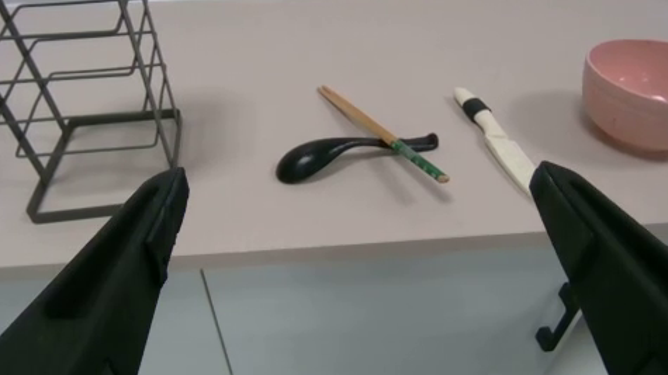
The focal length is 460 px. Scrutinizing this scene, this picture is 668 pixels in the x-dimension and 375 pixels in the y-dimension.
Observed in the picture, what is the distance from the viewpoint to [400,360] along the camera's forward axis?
51.7 cm

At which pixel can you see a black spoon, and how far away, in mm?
(332, 156), 429 mm

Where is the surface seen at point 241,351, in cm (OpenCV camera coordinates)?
(-9.7, 17.2, 47.4)

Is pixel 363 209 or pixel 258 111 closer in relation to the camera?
pixel 363 209

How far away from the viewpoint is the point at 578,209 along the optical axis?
0.356 ft

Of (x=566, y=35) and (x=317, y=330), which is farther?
(x=566, y=35)

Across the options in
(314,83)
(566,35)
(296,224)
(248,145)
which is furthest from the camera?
(566,35)

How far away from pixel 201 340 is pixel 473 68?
0.471 meters

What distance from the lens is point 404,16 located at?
0.764 metres

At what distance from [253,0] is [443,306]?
62.5 cm

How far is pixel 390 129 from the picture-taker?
1.636 ft

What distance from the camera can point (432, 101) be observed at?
54.5 cm

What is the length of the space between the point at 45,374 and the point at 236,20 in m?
0.749

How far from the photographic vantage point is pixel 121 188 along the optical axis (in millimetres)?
419

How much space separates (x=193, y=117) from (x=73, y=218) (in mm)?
179

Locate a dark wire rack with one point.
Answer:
[49, 69]

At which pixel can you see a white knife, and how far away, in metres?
(498, 138), 0.471 metres

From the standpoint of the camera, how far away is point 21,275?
36.1 cm

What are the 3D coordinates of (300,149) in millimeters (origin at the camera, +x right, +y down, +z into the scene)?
(-31, -35, 428)

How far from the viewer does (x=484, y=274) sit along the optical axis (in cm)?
42.4
